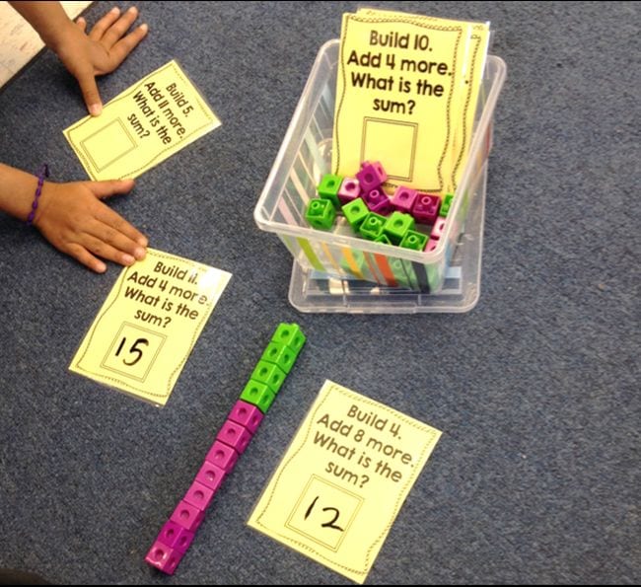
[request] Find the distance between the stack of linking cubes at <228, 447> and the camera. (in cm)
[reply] Depth: 86.7 centimetres.
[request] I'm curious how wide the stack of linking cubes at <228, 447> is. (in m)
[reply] My estimate is 0.024 metres.
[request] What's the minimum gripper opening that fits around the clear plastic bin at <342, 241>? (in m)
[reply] Roughly 0.181 metres.
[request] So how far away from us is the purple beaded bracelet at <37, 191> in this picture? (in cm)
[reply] I'd say 98.4 centimetres.
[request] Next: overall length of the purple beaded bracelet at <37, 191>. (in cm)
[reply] It comes to about 6.0 centimetres.
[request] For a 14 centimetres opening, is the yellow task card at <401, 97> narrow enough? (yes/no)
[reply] Yes
